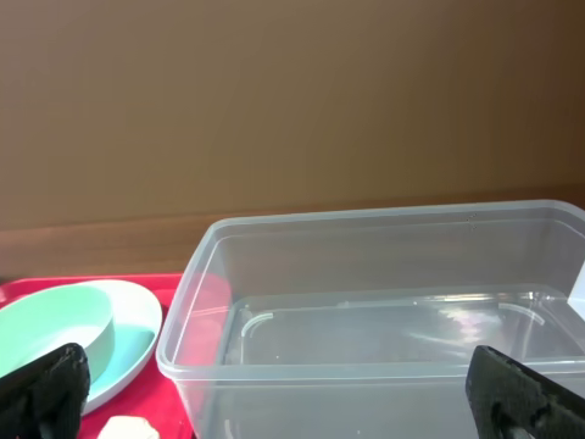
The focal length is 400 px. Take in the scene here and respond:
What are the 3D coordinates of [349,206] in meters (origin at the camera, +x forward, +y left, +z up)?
(0.610, -0.086, 0.020)

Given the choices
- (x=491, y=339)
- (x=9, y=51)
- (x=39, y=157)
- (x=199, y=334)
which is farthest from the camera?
(x=39, y=157)

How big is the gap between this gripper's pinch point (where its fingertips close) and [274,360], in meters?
0.257

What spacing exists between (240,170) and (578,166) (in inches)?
19.87

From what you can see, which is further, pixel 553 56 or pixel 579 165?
pixel 579 165

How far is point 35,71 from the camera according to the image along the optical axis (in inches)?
20.79

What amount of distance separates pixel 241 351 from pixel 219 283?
0.064 m

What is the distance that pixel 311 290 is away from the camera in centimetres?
38.8

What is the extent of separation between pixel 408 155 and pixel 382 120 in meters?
0.069

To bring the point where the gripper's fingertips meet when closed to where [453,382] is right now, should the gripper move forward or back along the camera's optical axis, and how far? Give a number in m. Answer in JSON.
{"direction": "forward", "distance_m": 0.099}

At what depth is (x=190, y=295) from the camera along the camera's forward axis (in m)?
0.272

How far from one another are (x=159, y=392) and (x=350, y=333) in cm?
16.9

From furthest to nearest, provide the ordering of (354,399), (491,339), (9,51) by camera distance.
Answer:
(9,51) > (491,339) > (354,399)

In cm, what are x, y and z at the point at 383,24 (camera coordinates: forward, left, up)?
(51.2, -11.7, 25.1)

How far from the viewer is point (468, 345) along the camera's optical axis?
1.079 feet

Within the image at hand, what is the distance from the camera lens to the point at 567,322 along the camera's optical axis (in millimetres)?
334

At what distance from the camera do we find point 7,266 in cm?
52.2

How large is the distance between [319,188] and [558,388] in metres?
0.546

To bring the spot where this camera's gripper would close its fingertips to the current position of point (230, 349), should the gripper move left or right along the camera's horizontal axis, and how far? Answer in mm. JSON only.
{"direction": "left", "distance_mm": 51}

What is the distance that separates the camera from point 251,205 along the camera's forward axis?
62.4 centimetres

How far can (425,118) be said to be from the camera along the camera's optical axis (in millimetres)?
566

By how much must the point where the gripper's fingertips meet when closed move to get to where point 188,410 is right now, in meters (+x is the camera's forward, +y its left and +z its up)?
(0.129, 0.056, -0.075)

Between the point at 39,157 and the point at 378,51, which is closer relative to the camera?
the point at 378,51

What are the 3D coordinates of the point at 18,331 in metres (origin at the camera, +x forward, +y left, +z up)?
(0.349, 0.250, -0.102)

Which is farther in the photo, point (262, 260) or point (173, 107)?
point (173, 107)

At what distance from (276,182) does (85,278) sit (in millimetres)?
294

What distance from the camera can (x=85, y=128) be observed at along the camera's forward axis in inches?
22.24
